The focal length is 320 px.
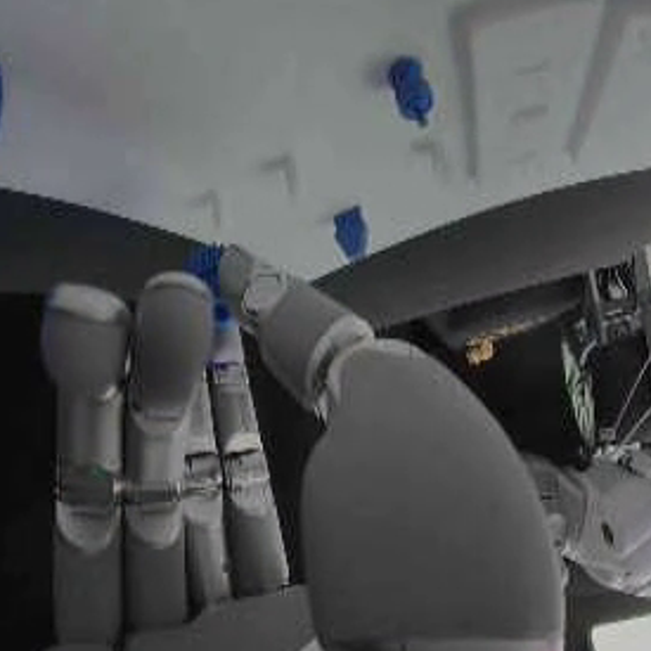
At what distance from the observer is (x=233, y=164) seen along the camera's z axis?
0.139 metres

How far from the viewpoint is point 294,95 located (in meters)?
0.114

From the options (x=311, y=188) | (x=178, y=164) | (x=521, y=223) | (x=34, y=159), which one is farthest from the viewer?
(x=521, y=223)

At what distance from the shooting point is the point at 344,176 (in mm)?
171

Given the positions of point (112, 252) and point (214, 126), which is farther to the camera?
point (112, 252)

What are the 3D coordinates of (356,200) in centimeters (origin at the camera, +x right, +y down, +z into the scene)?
(2.0, -6.3, 19.6)

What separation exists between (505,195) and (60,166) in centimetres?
26.6

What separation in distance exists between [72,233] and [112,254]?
0.034 meters

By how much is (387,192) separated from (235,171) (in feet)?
0.311

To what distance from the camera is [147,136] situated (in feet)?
0.347

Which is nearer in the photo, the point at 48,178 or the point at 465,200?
the point at 48,178

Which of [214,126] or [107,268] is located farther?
[107,268]

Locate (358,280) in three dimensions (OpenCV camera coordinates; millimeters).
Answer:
(37, -41, 359)

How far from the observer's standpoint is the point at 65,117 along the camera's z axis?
80 millimetres

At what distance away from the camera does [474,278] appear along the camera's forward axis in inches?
17.59

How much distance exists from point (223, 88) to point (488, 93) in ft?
0.343

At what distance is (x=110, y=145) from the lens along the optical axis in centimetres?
10.1

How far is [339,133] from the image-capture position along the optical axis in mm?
140

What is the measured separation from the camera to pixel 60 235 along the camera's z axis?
0.134 meters

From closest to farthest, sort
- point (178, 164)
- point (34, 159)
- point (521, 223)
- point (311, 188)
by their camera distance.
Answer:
point (34, 159) → point (178, 164) → point (311, 188) → point (521, 223)

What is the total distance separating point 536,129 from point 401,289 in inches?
11.71

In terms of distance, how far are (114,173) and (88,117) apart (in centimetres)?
3.0

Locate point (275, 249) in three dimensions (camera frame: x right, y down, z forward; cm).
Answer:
(-3.6, -4.5, 23.3)
